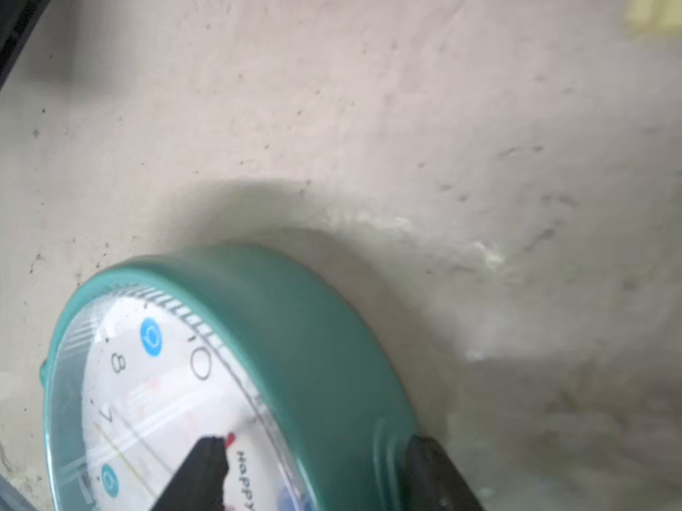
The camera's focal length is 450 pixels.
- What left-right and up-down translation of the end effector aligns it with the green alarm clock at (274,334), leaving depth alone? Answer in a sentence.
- Jog 1.0 centimeters left and 2.1 centimeters up.
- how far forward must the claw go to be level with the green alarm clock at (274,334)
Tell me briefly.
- Something like 1.5 centimeters.
